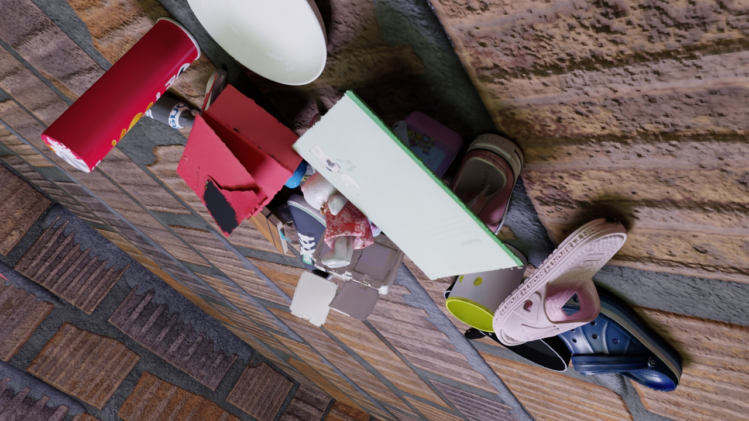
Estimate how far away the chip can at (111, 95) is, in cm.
69.2
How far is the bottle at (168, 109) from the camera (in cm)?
89.9
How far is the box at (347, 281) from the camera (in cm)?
88.0
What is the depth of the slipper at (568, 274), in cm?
63.7
